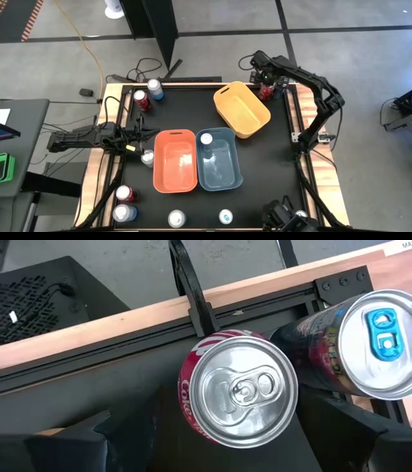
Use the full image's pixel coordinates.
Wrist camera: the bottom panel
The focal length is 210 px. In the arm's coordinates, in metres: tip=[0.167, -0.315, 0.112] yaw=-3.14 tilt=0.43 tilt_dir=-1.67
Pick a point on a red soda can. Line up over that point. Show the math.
Red soda can: at (245, 391)
Spot straight below the gripper: (228, 391)
Offset right in the image: about 0.006 m
Offset up in the image: about 0.002 m
Image right, in the arm's axes = (cos(yaw), sin(yaw)) = (cos(-3.14), sin(-3.14)) = (-1.000, -0.002)
Image up, in the arm's axes = (-sin(yaw), cos(yaw)) = (0.002, -1.000)
Move = offset right * image right + offset up * image up = 0.006 * (-1.000, -0.002) + 0.002 * (0.002, -1.000) = (-0.006, -0.002) m
New position = tip + move = (0.167, -0.315) + (-0.006, -0.002) = (0.161, -0.317) m
Distance to move = sqrt((-0.006)^2 + (-0.002)^2) = 0.006 m
Lined up before moving (within 0.02 m)? 0.006 < 0.02, so yes
